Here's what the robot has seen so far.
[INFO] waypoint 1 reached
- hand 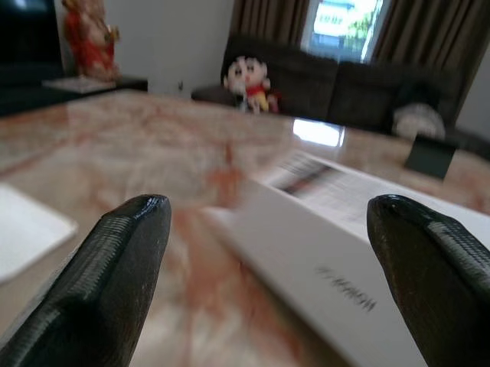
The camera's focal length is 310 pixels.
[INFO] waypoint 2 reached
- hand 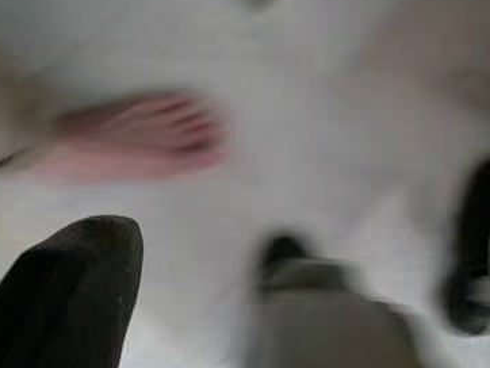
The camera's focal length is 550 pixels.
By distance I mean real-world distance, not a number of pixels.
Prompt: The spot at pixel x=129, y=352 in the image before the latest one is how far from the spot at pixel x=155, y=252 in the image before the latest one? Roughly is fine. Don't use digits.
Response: One inch.

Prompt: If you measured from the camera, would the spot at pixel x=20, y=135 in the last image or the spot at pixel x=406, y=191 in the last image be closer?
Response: The spot at pixel x=20, y=135 in the last image.

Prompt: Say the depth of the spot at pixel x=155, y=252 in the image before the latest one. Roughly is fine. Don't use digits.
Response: Three inches.

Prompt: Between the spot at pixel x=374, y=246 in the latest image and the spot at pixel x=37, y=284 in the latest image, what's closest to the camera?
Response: The spot at pixel x=37, y=284 in the latest image.

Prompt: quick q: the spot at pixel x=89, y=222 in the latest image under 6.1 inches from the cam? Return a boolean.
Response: True

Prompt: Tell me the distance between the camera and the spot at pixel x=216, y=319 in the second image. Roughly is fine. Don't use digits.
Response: Twenty-four inches.

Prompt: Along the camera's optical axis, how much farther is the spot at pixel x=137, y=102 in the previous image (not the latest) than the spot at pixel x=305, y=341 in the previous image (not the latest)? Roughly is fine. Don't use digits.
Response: Twenty inches.

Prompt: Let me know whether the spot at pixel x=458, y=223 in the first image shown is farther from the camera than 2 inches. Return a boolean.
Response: True

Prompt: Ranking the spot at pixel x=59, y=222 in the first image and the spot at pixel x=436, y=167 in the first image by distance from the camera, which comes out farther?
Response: The spot at pixel x=436, y=167 in the first image.

